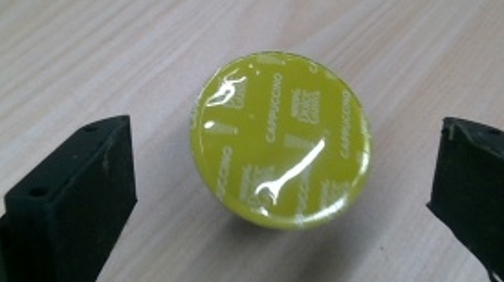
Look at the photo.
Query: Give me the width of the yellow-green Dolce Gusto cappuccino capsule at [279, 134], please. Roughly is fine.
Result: About 0.05 metres across.
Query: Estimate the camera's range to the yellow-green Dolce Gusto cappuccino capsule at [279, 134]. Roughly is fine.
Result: It's roughly 0.11 metres from the lens.
